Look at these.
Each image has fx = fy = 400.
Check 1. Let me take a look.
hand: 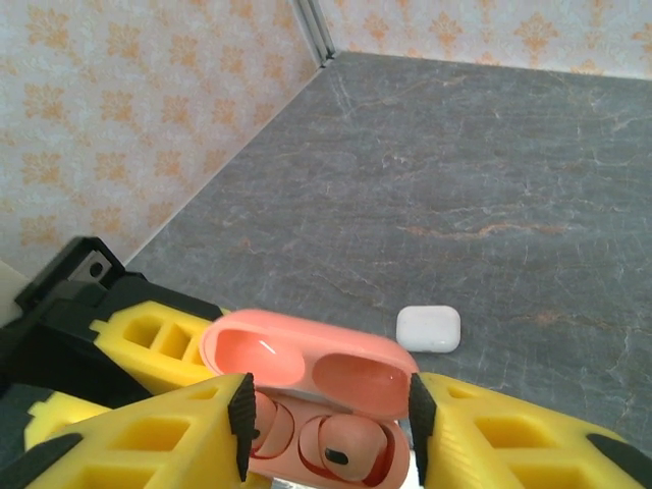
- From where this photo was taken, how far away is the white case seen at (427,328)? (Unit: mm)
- Depth: 371 millimeters.
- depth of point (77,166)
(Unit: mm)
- That's 607 millimeters.
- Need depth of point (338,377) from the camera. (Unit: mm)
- Roughly 105 millimeters from the viewpoint.
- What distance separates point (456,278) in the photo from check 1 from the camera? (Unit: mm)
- It's 412 millimeters away.
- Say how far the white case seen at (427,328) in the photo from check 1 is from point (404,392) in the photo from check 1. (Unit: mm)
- Close to 281 millimeters.
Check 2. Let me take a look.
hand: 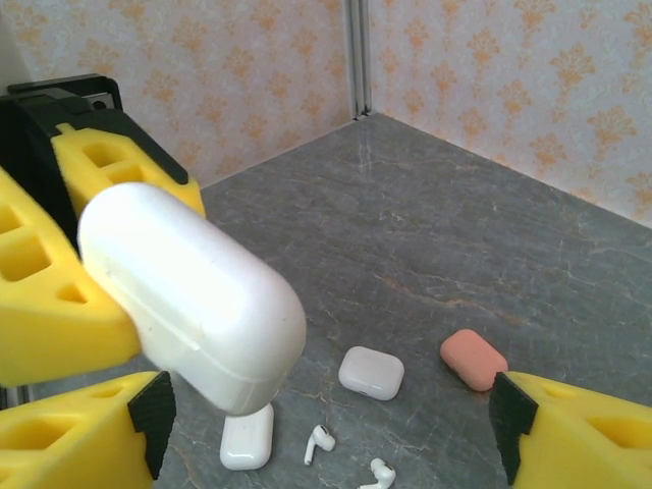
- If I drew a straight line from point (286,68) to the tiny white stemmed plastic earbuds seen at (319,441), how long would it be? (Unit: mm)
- My estimate is 671 millimeters.
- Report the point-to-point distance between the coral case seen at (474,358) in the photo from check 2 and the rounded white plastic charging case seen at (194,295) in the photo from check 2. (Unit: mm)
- Roughly 352 millimeters in a straight line.
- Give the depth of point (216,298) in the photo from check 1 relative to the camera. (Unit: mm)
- 518 millimeters.
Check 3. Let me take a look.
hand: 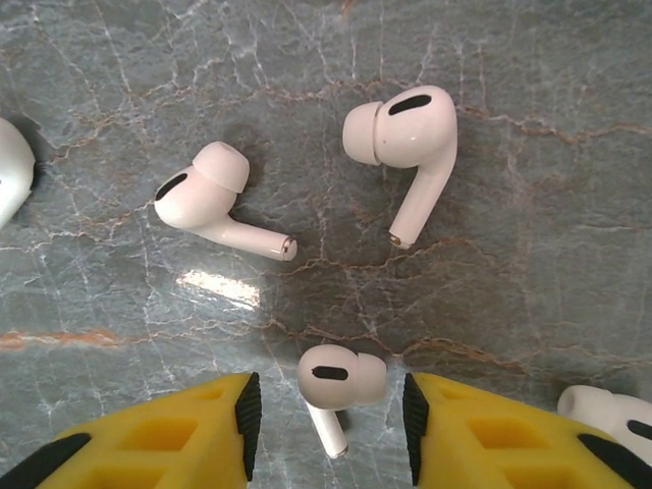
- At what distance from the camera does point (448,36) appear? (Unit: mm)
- That's 80 millimeters.
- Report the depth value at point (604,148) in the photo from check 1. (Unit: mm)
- The camera is 440 millimeters from point (604,148) in the photo from check 1.
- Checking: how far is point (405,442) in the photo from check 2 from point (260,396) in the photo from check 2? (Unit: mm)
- Estimated: 303 millimeters.
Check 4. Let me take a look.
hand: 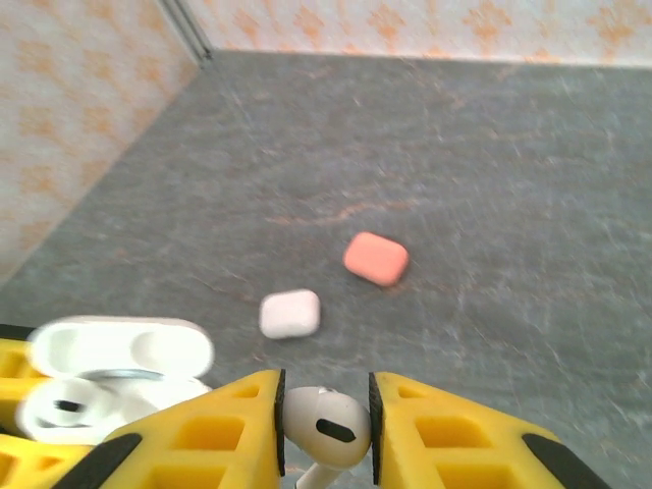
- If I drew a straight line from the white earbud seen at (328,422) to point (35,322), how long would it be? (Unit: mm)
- Estimated: 582 millimeters.
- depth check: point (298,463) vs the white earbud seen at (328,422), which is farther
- Point (298,463).
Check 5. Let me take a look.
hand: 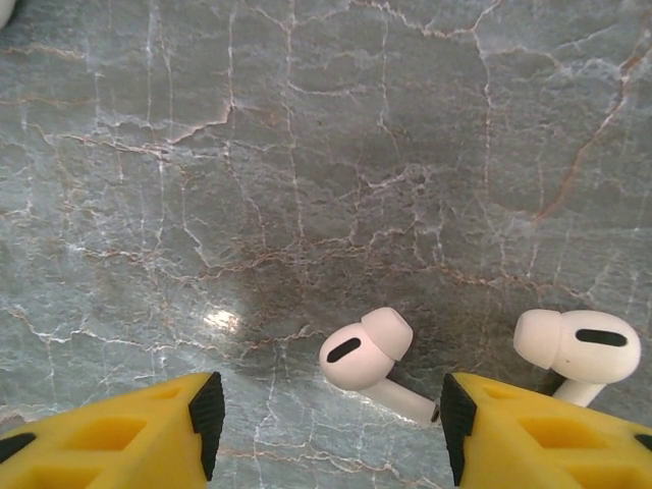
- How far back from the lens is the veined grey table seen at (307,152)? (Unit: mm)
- Approximately 96 millimeters.
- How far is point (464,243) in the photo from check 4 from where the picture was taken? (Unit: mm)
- 384 millimeters from the camera.
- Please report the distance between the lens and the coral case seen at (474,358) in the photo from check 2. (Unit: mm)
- Roughly 375 millimeters from the viewpoint.
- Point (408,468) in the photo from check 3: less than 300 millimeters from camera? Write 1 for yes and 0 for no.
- 1
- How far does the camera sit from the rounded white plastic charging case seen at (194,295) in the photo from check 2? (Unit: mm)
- Somewhere near 79 millimeters.
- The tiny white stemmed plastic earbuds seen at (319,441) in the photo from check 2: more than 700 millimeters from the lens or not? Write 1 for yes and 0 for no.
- 0
